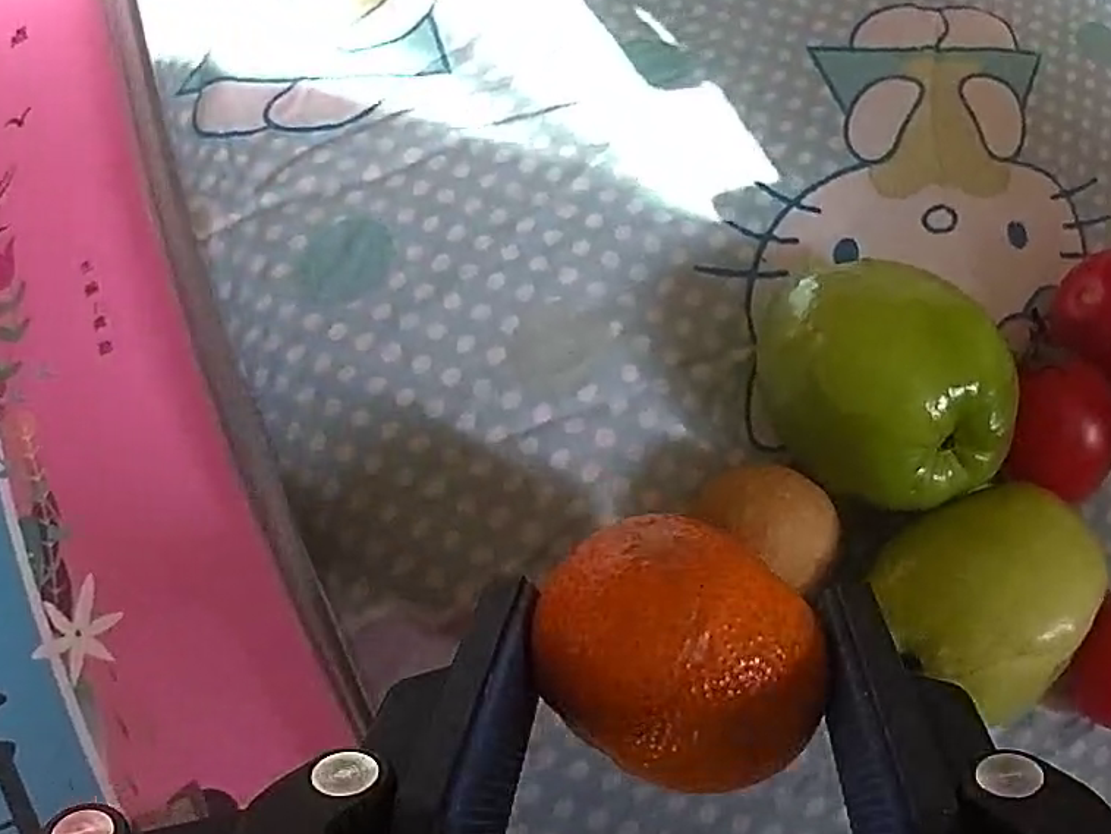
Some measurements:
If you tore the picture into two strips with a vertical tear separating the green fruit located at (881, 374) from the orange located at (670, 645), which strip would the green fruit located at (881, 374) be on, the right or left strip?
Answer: right
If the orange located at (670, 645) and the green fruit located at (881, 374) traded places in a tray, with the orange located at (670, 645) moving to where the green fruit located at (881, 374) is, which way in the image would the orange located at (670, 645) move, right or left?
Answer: right
